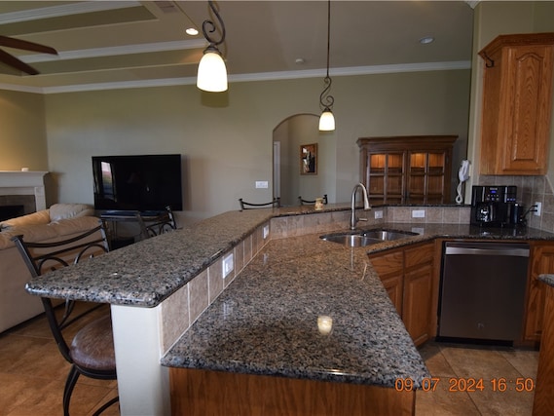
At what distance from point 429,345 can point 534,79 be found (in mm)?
2246

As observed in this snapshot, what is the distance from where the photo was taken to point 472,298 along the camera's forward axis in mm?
2270

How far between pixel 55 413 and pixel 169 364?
157cm

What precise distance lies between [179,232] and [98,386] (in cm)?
132

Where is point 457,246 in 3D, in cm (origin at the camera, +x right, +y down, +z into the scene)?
(137, 30, 225)

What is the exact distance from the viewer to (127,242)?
4935mm

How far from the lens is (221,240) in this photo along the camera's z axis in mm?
1209

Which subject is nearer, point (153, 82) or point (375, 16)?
point (375, 16)

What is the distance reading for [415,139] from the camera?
3923mm

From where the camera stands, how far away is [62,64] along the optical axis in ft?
14.2

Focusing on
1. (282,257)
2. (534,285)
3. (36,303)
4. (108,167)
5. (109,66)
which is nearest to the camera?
(282,257)

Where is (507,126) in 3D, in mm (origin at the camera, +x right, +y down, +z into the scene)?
(1864, -660, 2393)

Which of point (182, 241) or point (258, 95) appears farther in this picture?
point (258, 95)

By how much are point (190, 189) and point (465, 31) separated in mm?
4270

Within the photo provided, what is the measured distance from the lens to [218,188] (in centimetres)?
494

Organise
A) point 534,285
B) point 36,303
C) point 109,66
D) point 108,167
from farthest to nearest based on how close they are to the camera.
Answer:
point 108,167
point 109,66
point 36,303
point 534,285

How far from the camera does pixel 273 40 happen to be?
352 cm

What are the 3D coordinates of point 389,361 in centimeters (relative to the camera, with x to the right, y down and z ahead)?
(26, 35, 68)

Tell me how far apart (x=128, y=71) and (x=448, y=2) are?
404 centimetres

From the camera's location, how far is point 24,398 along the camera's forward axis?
1.78 m

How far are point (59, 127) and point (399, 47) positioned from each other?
5671mm

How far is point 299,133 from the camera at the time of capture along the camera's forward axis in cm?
639

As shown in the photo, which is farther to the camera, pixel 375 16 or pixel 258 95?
pixel 258 95
